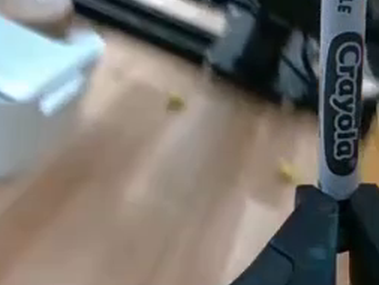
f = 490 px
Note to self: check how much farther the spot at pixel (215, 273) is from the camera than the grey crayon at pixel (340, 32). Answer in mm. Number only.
291
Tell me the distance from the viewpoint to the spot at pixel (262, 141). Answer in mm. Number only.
536
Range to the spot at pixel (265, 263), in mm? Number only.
69
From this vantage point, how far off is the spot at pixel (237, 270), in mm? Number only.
387
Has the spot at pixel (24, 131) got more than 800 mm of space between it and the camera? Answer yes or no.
no
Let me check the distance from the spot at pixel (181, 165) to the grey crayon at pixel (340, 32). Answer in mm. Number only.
386
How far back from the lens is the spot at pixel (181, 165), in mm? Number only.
471
